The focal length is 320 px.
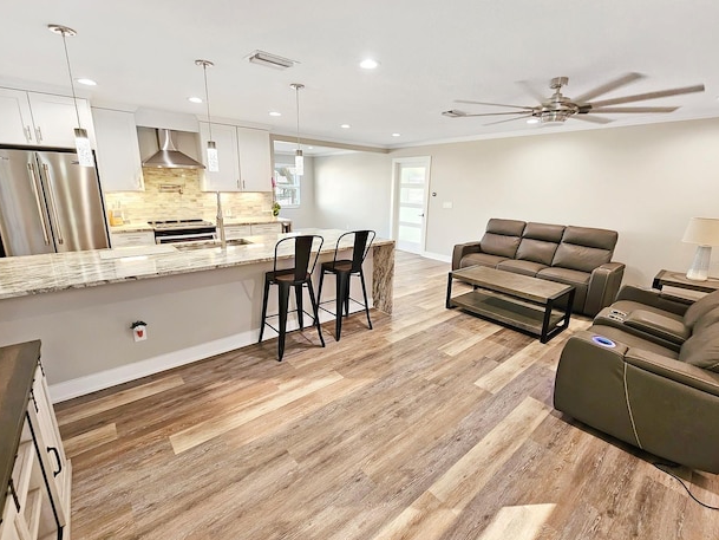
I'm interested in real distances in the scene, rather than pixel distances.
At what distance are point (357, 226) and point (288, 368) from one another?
6.12 meters

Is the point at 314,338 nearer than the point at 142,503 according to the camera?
No

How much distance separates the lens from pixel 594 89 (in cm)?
279

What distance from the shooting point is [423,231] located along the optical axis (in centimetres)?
687

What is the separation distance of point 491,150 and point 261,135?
3.84m

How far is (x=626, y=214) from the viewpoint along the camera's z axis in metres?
4.23

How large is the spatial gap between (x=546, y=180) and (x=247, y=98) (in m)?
4.37

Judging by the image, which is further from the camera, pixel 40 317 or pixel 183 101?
pixel 183 101

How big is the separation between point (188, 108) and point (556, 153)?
5147mm

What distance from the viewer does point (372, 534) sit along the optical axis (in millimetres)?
1484

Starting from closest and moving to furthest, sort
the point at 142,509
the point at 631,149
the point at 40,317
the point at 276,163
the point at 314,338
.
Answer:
the point at 142,509, the point at 40,317, the point at 314,338, the point at 631,149, the point at 276,163

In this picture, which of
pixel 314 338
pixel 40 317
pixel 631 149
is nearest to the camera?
pixel 40 317

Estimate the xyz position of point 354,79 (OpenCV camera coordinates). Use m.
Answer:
(-0.04, -1.64, 2.74)

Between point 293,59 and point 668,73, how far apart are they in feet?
9.36

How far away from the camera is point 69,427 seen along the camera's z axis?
6.73 feet

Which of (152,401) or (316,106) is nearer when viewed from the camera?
(152,401)

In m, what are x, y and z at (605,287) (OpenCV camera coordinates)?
(2.78, 0.20, 3.61)

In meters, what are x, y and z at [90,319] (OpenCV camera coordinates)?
(-1.89, 0.35, 2.29)

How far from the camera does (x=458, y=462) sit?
186 centimetres

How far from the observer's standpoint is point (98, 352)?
2.36 meters

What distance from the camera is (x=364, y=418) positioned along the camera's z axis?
219 centimetres

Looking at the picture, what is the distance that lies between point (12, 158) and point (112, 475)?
3.30m

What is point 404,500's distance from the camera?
1.64 m
